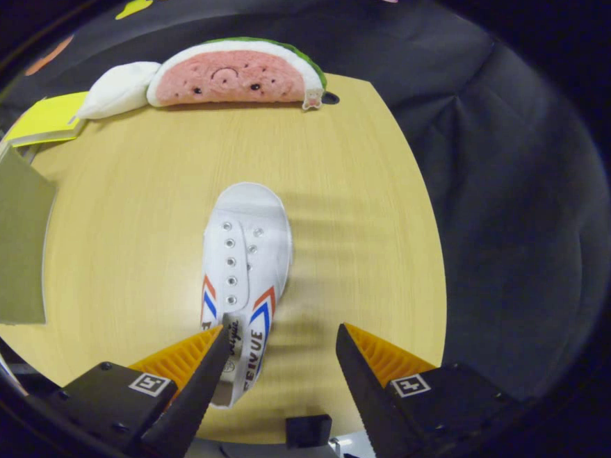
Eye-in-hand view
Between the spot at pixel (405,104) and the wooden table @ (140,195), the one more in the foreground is the wooden table @ (140,195).
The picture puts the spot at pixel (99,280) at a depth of 16.9 centimetres.
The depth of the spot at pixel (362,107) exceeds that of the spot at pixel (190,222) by 14.9 centimetres.
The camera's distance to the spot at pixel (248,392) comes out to 15.6 centimetres.
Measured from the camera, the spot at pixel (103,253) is 18.4 centimetres away.
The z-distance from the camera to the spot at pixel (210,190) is 25.1 centimetres.
